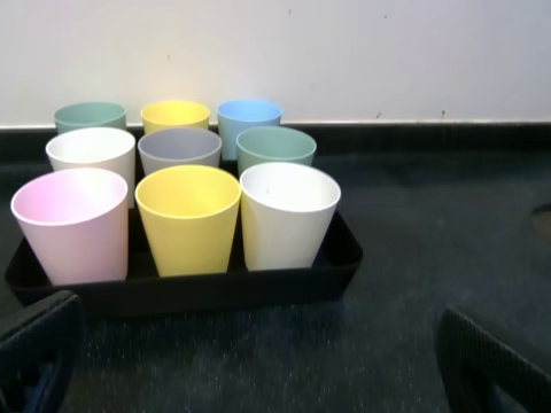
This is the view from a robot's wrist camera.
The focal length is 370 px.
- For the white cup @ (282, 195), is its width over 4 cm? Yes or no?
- yes
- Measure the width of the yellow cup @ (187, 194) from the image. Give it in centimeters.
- ~6.4 cm
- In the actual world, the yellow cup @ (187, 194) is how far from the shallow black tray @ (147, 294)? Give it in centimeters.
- ~8.5 cm
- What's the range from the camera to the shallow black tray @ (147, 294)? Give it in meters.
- ~0.264 m
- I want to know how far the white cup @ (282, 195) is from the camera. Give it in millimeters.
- ~304 mm
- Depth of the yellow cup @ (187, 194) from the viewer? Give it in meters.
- ~0.302 m
